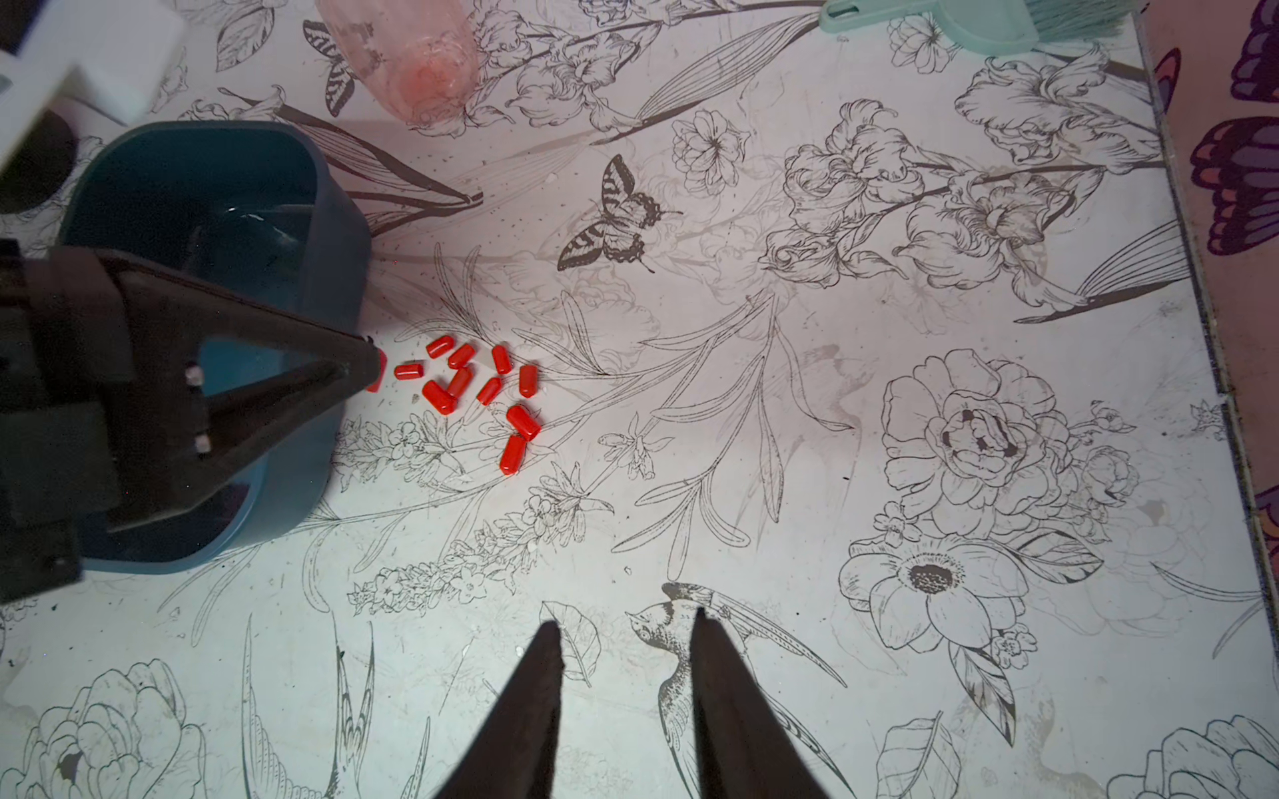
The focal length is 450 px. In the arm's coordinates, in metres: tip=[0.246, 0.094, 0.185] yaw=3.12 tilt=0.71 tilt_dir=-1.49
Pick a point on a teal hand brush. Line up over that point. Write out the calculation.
Teal hand brush: at (988, 26)
Going straight down, the gripper lands at: (656, 560)
Gap right in the picture ≈ 0.233 m
Gap up in the picture ≈ 0.335 m
Picture right, in the arm's axes = (cos(yaw), sin(yaw)) = (cos(3.12), sin(3.12)) = (-1.000, 0.022)
Picture up, in the arm's axes = (-sin(yaw), cos(yaw)) = (-0.022, -1.000)
Move = gap right × picture right + gap up × picture up = 0.233 × (-1.000, 0.022) + 0.335 × (-0.022, -1.000) = (-0.240, -0.330) m
Goal = tip + move = (0.246, 0.094) + (-0.240, -0.330) = (0.006, -0.236) m
Distance to move = √((-0.240)² + (-0.330)²) = 0.408 m
Already lined up (within 0.02 m)? 0.408 ≥ 0.02, so no
